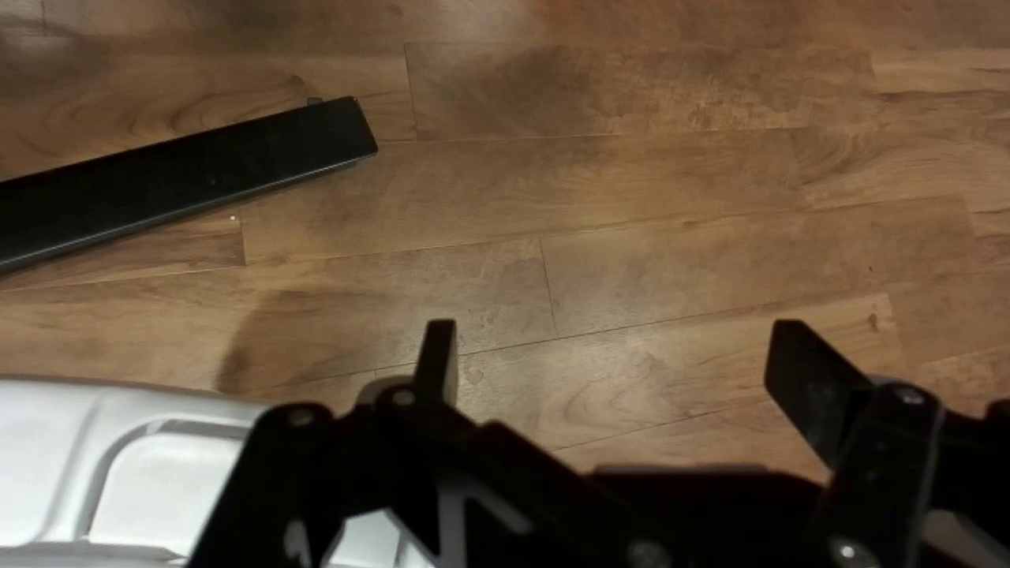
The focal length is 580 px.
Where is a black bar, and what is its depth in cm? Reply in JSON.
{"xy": [189, 173], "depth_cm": 63.3}
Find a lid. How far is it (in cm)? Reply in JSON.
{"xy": [169, 488], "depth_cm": 15.9}
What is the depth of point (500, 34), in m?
0.877
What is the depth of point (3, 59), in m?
0.673
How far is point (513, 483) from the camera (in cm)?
8.4
